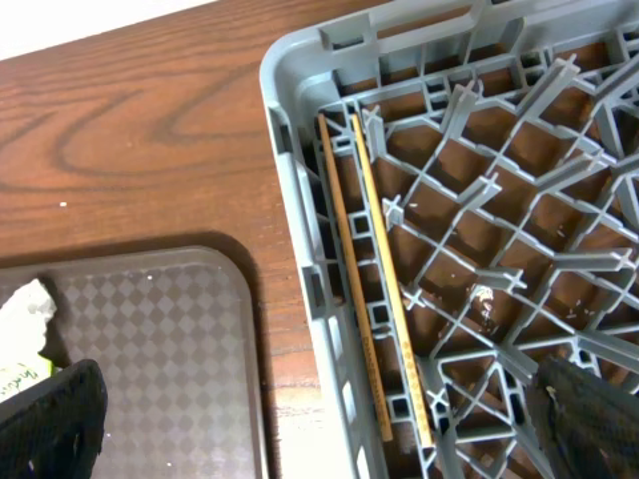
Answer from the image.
d(the surface at x=393, y=455, the surface at x=543, y=157): 23.9 cm.
estimated depth of the surface at x=329, y=140: 32.4 cm.
estimated depth of the surface at x=591, y=112: 29.6 cm.
Euclidean the surface at x=329, y=140–the surface at x=238, y=343: 17.4 cm.
the surface at x=505, y=148 distance from viewpoint: 30.1 cm.
distance the surface at x=591, y=112 to the surface at x=342, y=84: 17.1 cm.
